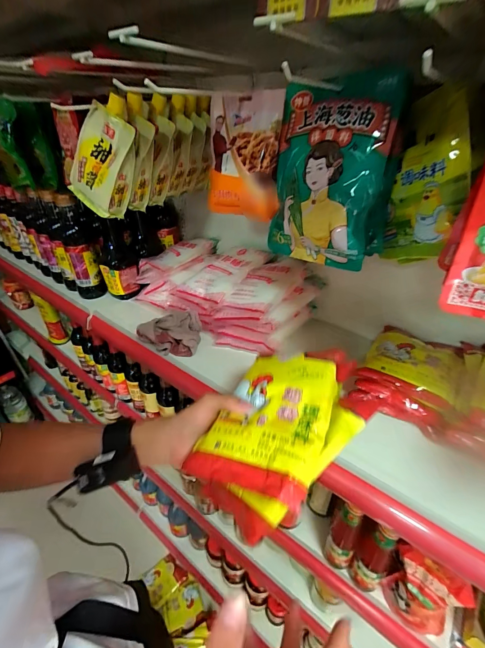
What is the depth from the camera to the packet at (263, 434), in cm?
35.2
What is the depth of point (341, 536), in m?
0.526
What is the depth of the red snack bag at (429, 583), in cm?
49.1
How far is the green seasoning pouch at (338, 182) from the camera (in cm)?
42.9
